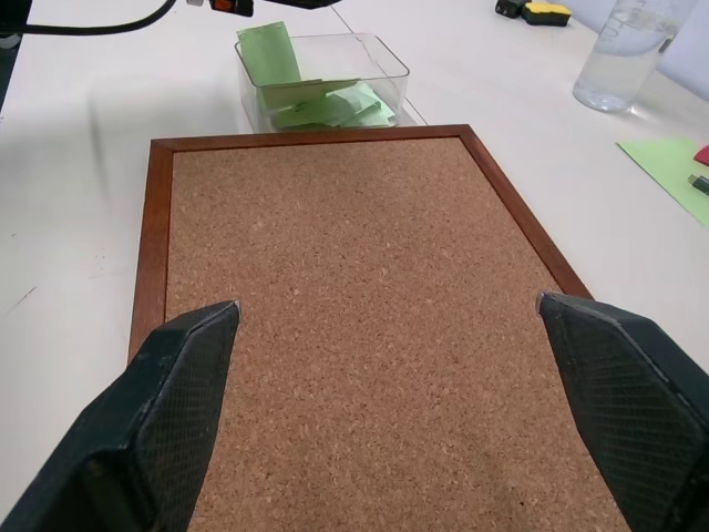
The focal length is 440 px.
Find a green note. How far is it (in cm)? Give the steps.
Location: (267, 49)
Endpoints: (244, 62), (292, 50)
Size in the image = √((292 - 244)² + (62 - 50)²) = 49 px
Physical size ≈ 4.5 cm
Depth = focal length · physical size / size in the image = 440 · 4.5 / 49 = 40.4 cm
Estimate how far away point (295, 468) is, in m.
0.204
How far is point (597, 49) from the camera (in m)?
0.478
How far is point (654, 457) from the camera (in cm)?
6.4
